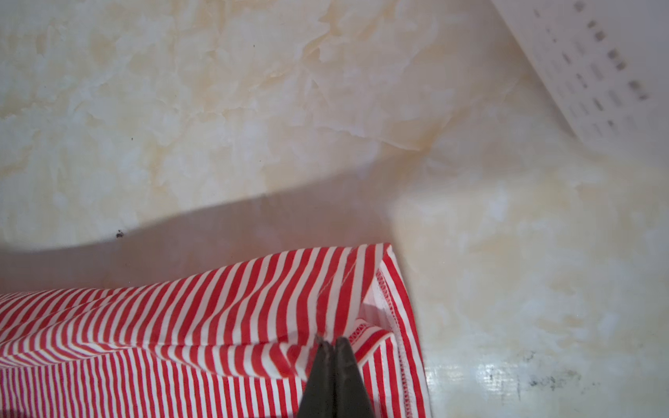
Query: What is the distance between the camera and the surface at (262, 287)?
Result: 0.176 m
Query: How far would I have to move to get from the surface at (162, 232) to the surface at (455, 184) in a straight line?
Result: 0.228 m
Query: For the surface at (68, 119) and the surface at (455, 184), which is farther from the camera?
Result: The surface at (68, 119)
Query: what's the gap in depth from the surface at (391, 218) to the surface at (162, 232)
Result: 0.046 m
